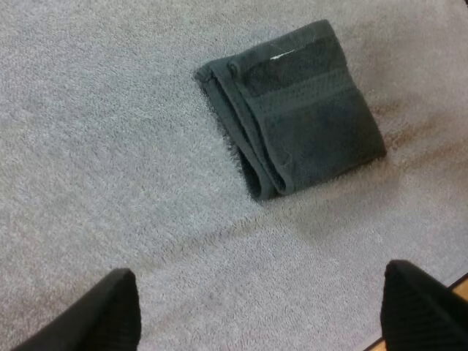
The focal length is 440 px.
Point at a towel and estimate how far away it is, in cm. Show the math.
Position in the image: (289, 105)
Endpoints: (260, 44), (322, 181)
Apparent size = √((322 − 260)² + (181 − 44)²) = 150 px
True size ≈ 13.6 cm
Depth = focal length × true size ÷ apparent size = 440 × 13.6 ÷ 150 = 39.9 cm
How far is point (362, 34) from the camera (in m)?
0.500
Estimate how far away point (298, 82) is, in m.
0.412
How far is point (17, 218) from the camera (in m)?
0.296
